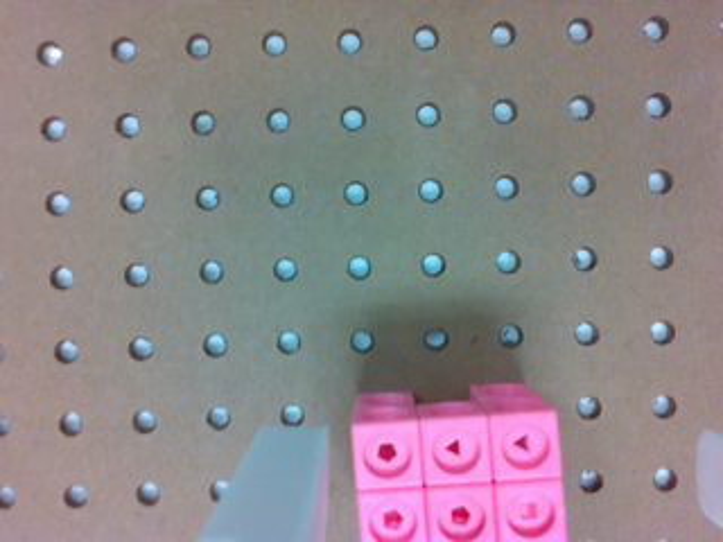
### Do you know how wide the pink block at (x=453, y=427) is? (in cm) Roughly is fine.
Approx. 2 centimeters.

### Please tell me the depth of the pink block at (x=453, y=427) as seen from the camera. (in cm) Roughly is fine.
Approx. 20 centimeters.

